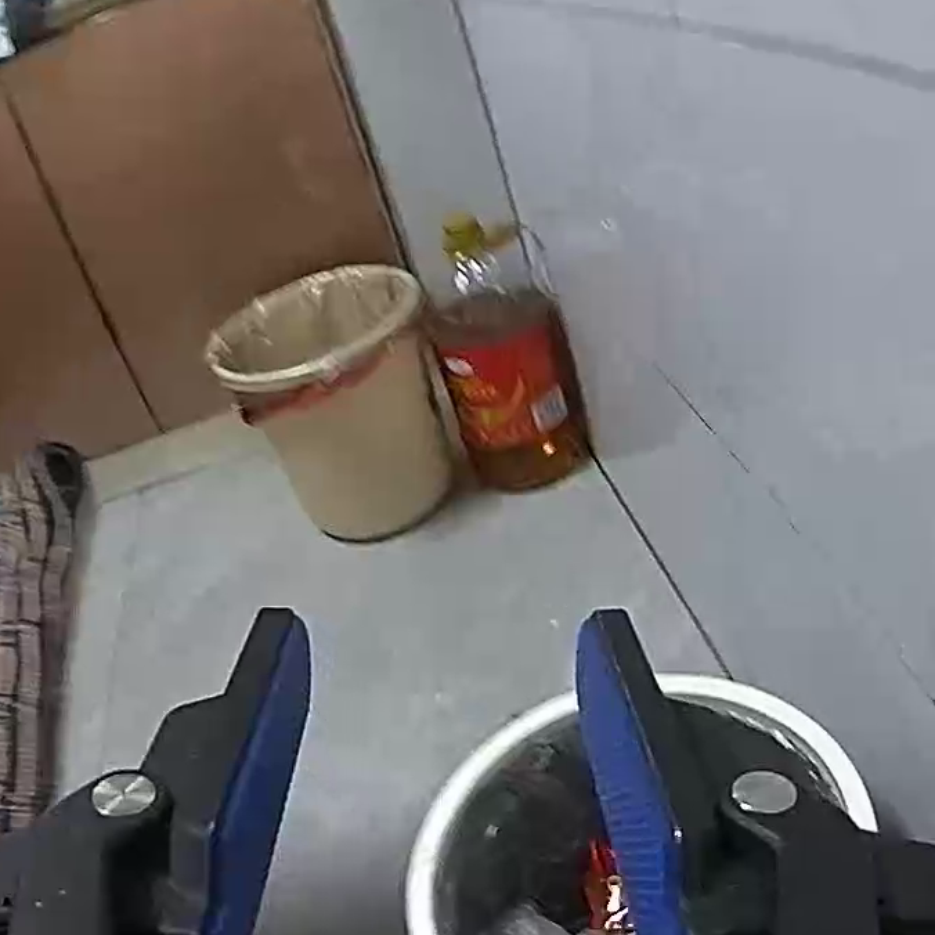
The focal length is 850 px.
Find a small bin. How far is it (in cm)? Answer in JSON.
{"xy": [321, 363], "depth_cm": 92.8}
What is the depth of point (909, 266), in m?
0.292
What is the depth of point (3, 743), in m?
0.291
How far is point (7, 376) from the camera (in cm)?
122.1
